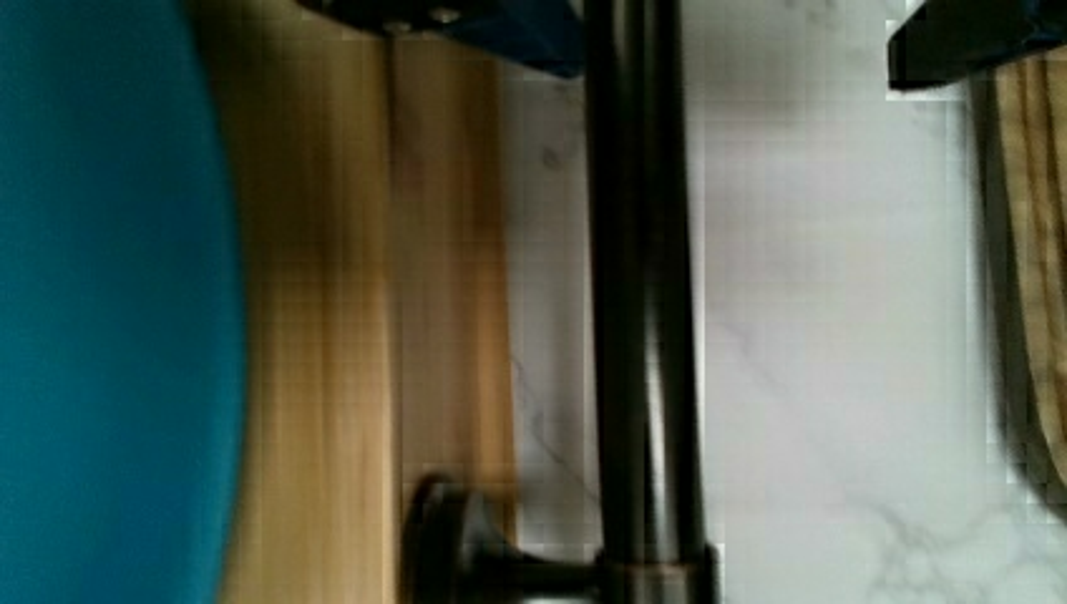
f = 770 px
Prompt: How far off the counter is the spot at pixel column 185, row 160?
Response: It's 0.147 meters up.

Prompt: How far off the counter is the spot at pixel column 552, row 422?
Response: It's 0.000 meters up.

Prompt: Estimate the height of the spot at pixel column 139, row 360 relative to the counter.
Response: It's 0.140 meters up.

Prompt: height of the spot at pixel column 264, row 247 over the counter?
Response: Its height is 0.131 meters.

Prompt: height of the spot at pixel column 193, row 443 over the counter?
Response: Its height is 0.146 meters.

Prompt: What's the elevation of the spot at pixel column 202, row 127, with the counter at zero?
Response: Its height is 0.149 meters.

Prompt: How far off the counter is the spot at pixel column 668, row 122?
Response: Its height is 0.088 meters.

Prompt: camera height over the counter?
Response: It's 0.247 meters up.

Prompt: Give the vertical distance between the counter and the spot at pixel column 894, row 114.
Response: It's 0.000 meters up.

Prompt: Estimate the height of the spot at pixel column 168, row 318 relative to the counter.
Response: Its height is 0.143 meters.

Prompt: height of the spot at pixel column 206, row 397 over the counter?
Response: It's 0.147 meters up.

